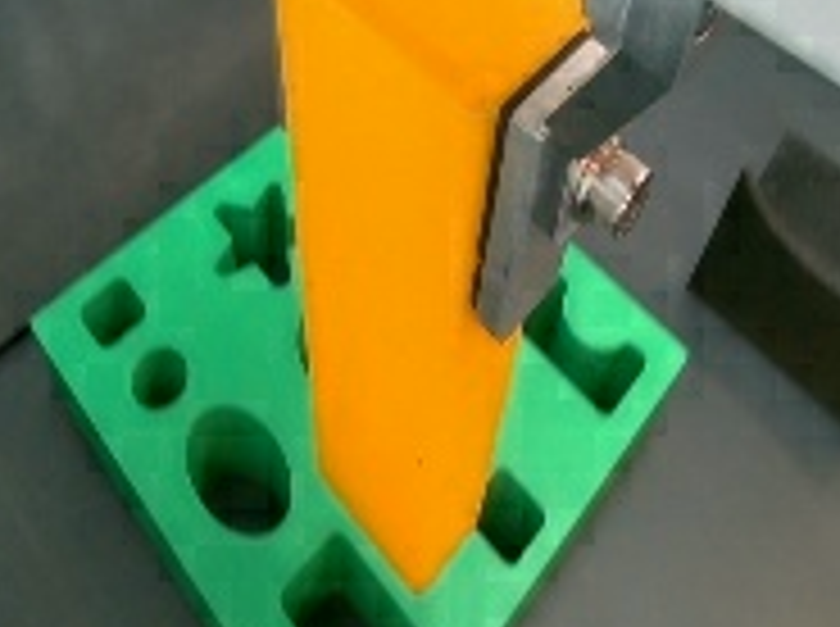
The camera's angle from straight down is 39 deg.
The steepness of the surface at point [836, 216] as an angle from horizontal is 50 deg.
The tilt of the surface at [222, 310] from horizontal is 1 deg.
